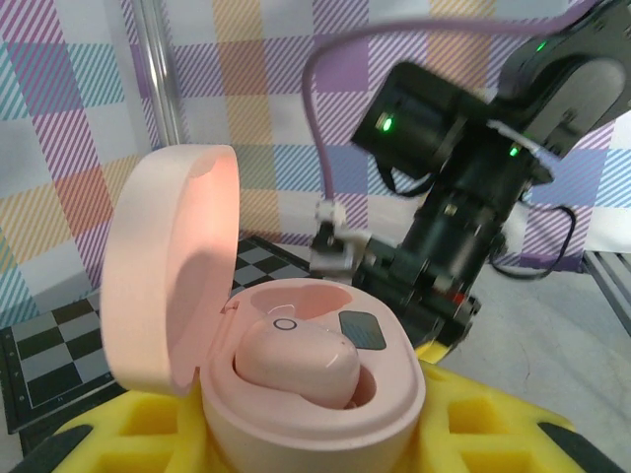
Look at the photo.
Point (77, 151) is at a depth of 22.7 inches.
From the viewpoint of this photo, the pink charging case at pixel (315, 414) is 2.1 inches away.
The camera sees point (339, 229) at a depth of 11.9 inches.
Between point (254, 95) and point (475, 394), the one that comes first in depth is point (475, 394).
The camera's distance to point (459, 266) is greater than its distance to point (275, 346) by 7.4 inches.
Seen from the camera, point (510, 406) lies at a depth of 2.5 inches.
